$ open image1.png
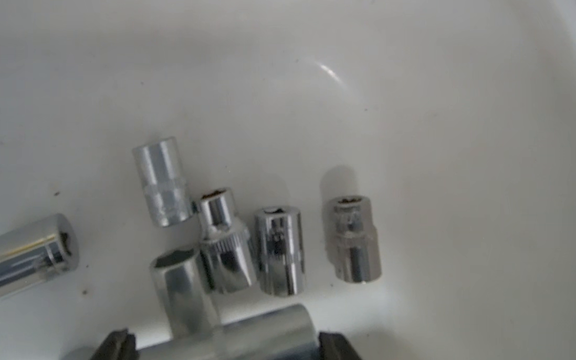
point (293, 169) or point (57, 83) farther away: point (293, 169)
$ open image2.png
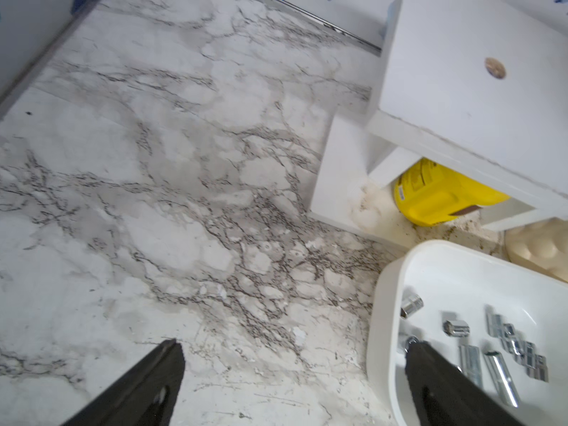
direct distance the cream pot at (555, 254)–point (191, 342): 15.1 in
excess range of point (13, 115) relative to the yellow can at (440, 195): 1.6 in
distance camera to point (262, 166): 11.3 in
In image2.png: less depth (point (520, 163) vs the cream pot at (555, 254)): point (520, 163)
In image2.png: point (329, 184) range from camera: 10.9 in
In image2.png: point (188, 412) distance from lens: 8.2 in
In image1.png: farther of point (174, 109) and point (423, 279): point (423, 279)
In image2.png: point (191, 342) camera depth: 8.9 in
